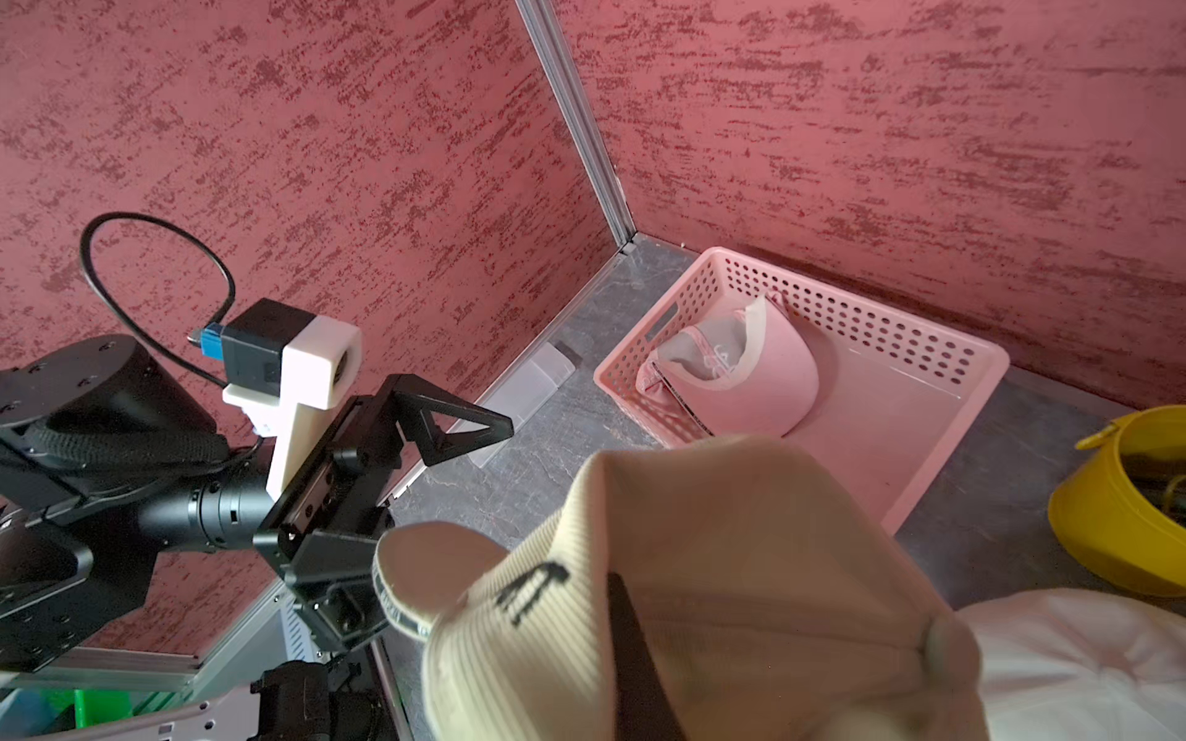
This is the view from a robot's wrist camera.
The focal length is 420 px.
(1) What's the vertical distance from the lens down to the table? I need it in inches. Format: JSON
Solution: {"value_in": 19.6}
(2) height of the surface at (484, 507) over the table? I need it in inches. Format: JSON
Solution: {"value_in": 0.0}
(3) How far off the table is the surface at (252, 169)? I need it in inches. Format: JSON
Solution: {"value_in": 16.5}
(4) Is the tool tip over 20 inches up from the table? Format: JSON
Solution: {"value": false}
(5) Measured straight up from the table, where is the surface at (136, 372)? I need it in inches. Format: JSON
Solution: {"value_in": 17.1}
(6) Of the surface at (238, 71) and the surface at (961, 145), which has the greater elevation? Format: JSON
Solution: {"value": "surface at (238, 71)"}
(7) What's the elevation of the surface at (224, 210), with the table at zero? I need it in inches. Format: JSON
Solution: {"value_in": 16.0}
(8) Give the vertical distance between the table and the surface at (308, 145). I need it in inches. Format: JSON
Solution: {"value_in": 15.9}
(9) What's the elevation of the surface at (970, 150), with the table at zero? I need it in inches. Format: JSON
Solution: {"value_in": 8.3}
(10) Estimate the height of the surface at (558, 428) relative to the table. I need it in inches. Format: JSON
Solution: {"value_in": 0.0}
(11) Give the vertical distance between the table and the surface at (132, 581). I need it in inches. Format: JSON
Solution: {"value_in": 14.5}
